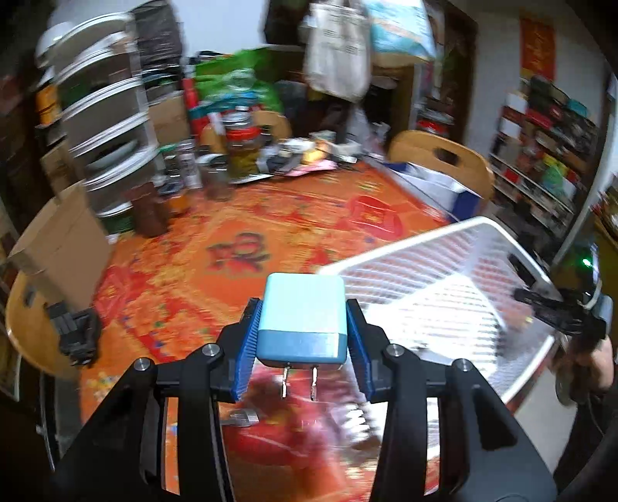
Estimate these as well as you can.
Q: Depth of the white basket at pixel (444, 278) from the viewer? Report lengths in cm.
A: Approximately 36.1 centimeters.
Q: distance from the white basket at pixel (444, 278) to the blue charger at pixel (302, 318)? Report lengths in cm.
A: approx 36.3 centimeters
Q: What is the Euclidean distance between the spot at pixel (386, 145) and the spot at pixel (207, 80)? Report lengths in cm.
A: I'd say 90.0 centimeters.
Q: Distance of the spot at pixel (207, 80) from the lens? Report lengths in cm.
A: Its depth is about 85.9 centimeters.
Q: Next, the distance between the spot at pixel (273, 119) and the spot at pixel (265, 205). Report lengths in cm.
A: Just about 60.8 centimeters.
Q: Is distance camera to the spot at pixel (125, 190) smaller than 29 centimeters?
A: No.
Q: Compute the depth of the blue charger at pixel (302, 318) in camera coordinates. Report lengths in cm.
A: The camera is 10.1 centimeters from the blue charger at pixel (302, 318).
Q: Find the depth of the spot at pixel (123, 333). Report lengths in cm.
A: 32.6 centimeters or so.
